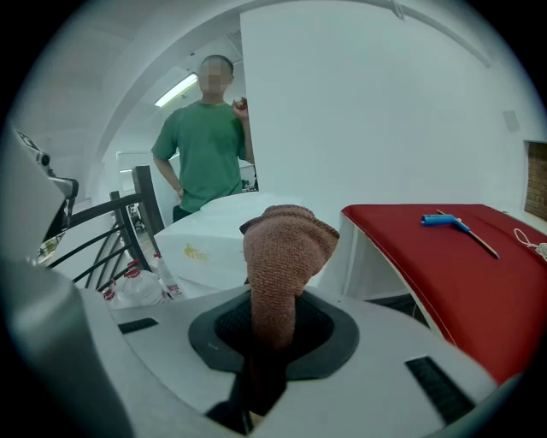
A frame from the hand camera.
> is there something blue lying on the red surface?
yes, there's a blue item on the red surface.
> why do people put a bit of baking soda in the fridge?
it helps absorb unpleasant smells.
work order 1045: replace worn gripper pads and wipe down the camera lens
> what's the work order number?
the work order number is 1045.
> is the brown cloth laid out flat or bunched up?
it's bunched up and held in the gripper.
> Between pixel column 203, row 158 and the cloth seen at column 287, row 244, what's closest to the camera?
cloth seen at column 287, row 244
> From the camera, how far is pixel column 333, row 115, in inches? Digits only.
16.3
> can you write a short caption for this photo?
a gripper holds up a brown cloth in a white room while a person stands in the background.
